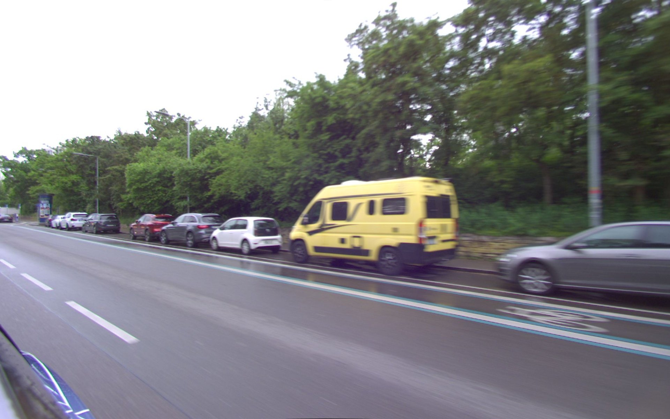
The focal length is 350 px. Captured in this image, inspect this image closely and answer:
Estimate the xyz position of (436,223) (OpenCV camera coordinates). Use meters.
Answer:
(2.70, 0.37, 8.80)

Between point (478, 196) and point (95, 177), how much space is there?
148 feet

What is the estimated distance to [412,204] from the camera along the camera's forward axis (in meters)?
8.48

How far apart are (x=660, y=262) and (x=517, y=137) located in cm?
721

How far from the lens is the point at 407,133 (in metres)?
12.7

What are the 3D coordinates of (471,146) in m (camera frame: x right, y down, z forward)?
(6.22, -2.64, 15.26)

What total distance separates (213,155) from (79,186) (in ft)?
120

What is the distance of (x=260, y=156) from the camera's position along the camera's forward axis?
19994mm

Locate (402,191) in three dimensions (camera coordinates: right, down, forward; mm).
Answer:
(1813, -397, 8698)

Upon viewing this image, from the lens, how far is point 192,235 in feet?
55.5

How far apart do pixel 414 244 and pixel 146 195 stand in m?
23.9

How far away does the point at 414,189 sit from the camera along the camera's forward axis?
8.51m

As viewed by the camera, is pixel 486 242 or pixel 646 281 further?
pixel 486 242

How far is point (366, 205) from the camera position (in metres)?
9.46

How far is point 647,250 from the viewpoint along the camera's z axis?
5765mm

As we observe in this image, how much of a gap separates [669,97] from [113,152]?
45214mm

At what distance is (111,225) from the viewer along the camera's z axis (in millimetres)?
28773

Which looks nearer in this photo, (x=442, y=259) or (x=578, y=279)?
(x=578, y=279)

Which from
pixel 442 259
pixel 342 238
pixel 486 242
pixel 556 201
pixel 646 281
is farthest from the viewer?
pixel 556 201

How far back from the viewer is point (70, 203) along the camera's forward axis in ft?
156

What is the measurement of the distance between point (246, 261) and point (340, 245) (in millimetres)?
3957

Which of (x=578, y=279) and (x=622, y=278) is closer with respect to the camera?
(x=622, y=278)

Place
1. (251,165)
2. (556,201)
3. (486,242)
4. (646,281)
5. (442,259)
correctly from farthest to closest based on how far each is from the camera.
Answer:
(251,165), (556,201), (486,242), (442,259), (646,281)
